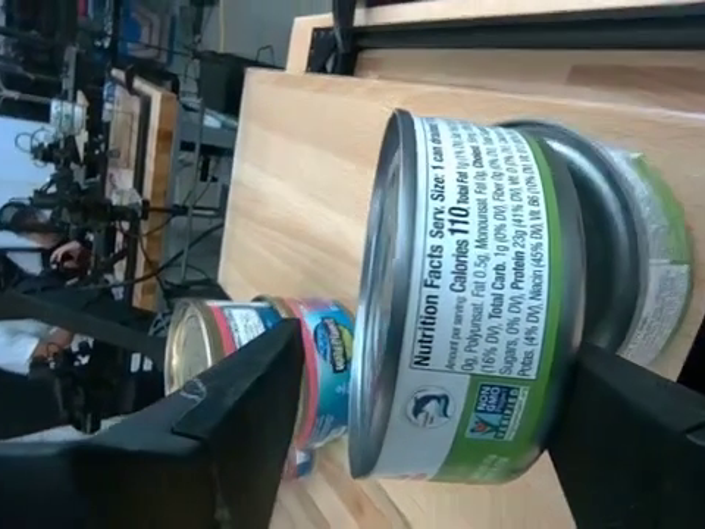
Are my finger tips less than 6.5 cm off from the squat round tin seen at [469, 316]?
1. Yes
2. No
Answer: 1
